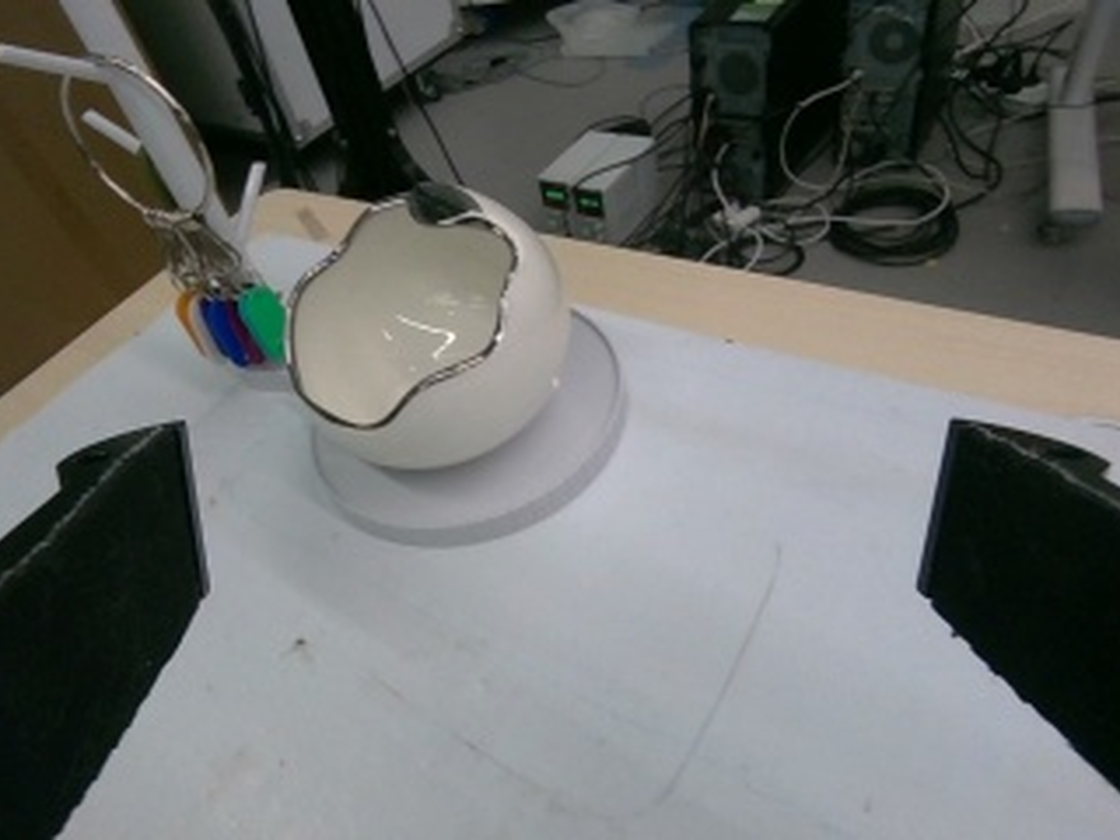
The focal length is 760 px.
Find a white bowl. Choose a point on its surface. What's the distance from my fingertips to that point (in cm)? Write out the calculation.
Where the fingertips would meet: pixel (539, 476), depth ~ 11.2 cm
White bowl: pixel (432, 316), depth ~ 39.8 cm
Ahead = object depth - fingertip depth = 39.8 - 11.2 = 28.6 cm
Right of the fingertips ~ -3.3 cm
Down from the fingertips ~ -6.3 cm
Straight-line distance = sqrt(ahead**2 + right**2 + down**2) = sqrt(28.6**2 + (-3.3)**2 + (-6.3)**2) = 29.5 cm
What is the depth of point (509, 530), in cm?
34.8
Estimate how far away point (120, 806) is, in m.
0.305
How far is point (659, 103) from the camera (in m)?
2.002
